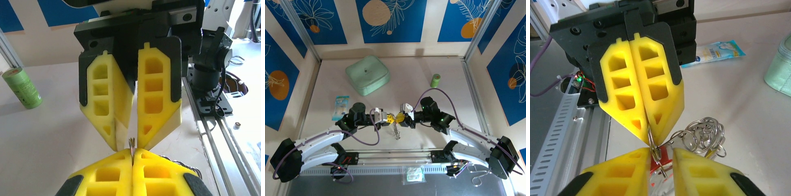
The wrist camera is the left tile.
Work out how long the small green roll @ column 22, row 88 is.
about 11.6 cm
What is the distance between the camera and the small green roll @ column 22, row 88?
about 41.0 cm
